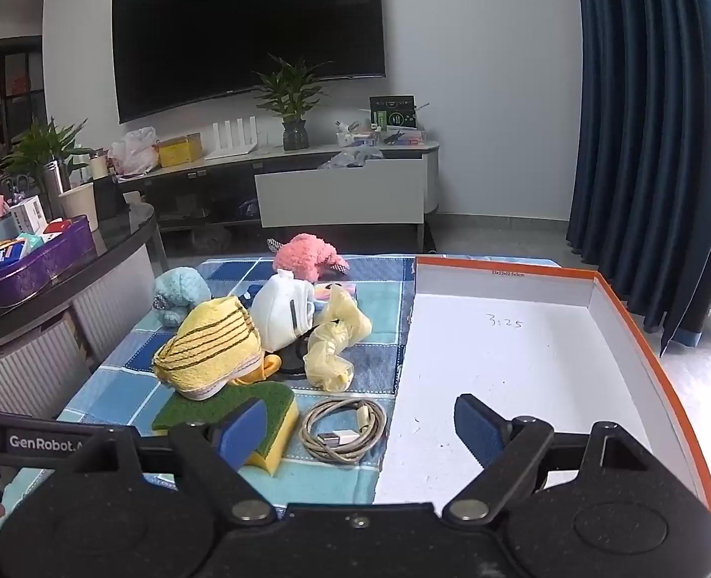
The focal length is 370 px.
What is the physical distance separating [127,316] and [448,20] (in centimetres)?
161.2

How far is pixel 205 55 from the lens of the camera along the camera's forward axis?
1.36 m

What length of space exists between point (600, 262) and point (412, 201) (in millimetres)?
783

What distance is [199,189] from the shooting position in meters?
1.48

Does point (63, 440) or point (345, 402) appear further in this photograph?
point (345, 402)

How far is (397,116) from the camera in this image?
145.0 cm

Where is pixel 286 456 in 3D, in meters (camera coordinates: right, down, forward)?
(-0.050, 0.120, 0.247)

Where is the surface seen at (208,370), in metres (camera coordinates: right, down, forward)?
(-0.111, 0.060, 0.261)

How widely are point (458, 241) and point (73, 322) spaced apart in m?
1.46

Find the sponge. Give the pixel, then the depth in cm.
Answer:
(216, 404), 26.0 cm

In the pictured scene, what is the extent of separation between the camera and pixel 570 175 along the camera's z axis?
1.51 m

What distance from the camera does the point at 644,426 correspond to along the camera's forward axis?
0.23m

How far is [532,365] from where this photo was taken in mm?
312

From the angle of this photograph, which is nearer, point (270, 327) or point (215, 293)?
point (270, 327)

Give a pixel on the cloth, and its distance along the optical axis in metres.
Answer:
(121,391), 0.311 metres

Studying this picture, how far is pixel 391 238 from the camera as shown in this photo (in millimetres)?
1595

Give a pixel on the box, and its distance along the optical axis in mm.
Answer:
(522, 362), 318 mm

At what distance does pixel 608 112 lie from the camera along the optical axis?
1058 millimetres

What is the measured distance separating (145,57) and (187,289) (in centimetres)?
174.3

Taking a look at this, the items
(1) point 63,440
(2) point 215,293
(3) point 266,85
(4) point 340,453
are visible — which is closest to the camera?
(1) point 63,440
